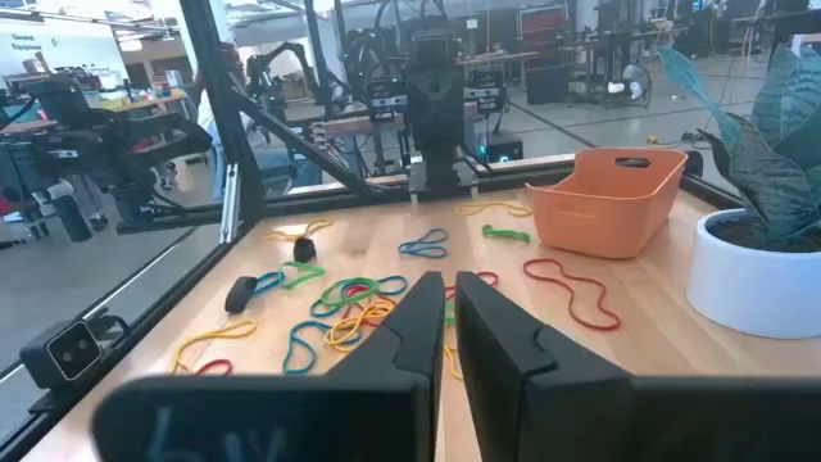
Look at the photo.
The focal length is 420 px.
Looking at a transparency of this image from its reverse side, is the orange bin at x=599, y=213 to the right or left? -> Left
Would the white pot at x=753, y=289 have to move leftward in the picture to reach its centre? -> Yes
